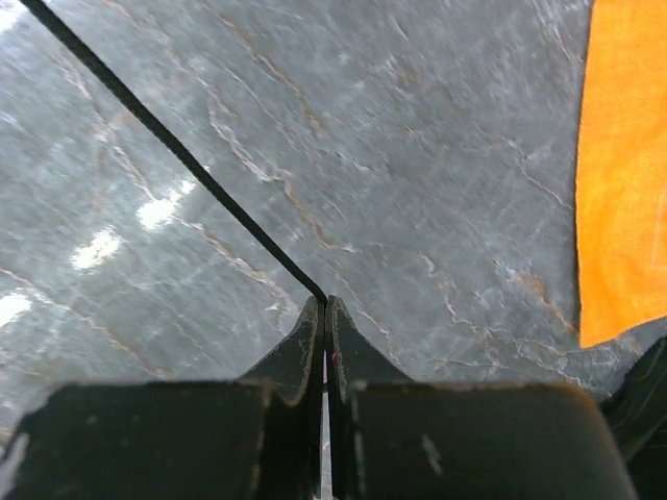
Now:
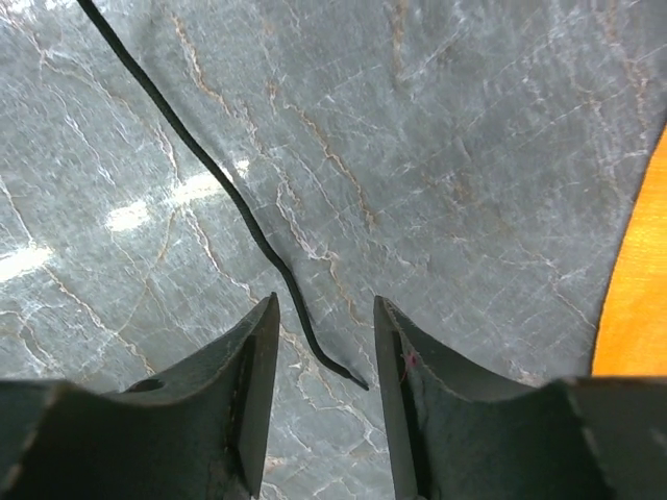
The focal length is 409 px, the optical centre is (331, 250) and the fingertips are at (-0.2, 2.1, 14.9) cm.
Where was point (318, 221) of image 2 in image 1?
[261, 136]
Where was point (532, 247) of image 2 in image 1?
[491, 129]
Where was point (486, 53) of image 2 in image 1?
out of view
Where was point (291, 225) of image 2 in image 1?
[232, 146]
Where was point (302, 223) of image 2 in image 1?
[244, 142]
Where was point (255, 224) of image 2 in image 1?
[188, 153]
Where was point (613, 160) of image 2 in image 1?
[555, 18]
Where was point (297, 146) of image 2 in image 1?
[221, 53]
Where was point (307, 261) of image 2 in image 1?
[258, 185]
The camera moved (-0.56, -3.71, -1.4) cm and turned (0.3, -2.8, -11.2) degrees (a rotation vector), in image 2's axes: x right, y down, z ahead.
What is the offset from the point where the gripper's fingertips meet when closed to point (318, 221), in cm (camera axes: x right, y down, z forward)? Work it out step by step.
Same point in image 1: (261, 136)
Lens distortion: small
Without the rotation = (261, 136) rotated by (-0.3, 2.8, 11.2) degrees = (304, 130)
Parallax in y = 130 − 221 = -91 px
Pixels from centre = 130 − 250 = -120 px
Depth = (focal length × move down − pixels from centre × move ahead) ÷ parallax = (409 × (-3.71) − (-120) × (-1.4)) ÷ (-91) = (-1517.39 − 168) ÷ (-91) = -1685.39 ÷ (-91) = 18.5 cm
Right of the camera = (x − centre x) × depth ÷ focal length = (318 − 331) × 18.5 ÷ 409 = -0.6 cm
Down from the camera = (y − centre y) × depth ÷ focal length = (221 − 250) × 18.5 ÷ 409 = -1.3 cm
From the fingertips = (right, down, depth) − fingertips = (-0.6, -1.3, 18.5) − (-0.2, 2.1, 14.9) = (-0.4, -3.4, 3.6) cm
Is that point where the fingertips would close? no
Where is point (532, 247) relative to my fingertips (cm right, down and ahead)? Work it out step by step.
Same point in image 1: (491, 129)
Lens distortion: small
Without the rotation = (491, 129) rotated by (-0.3, 2.8, 11.2) degrees = (535, 165)
Parallax in y = 165 − 247 = -82 px
Pixels from centre = 165 − 250 = -85 px
Depth = (focal length × move down − pixels from centre × move ahead) ÷ parallax = (409 × (-3.71) − (-85) × (-1.4)) ÷ (-82) = (-1517.39 − 119) ÷ (-82) = -1636.39 ÷ (-82) = 20.0 cm
Right of the camera = (x − centre x) × depth ÷ focal length = (532 − 331) × 20.0 ÷ 409 = 9.8 cm
Down from the camera = (y − centre y) × depth ÷ focal length = (247 − 250) × 20.0 ÷ 409 = -0.1 cm
From the fingertips = (right, down, depth) − fingertips = (9.8, -0.1, 20.0) − (-0.2, 2.1, 14.9) = (10.0, -2.2, 5.1) cm
Is that point where the fingertips would close? no
